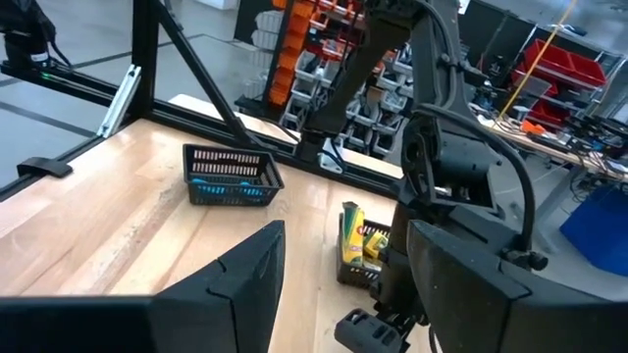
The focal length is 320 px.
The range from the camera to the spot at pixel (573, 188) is 107.0 inches.
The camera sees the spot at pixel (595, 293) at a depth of 87.9 inches.
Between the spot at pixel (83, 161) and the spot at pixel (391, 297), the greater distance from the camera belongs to the spot at pixel (83, 161).
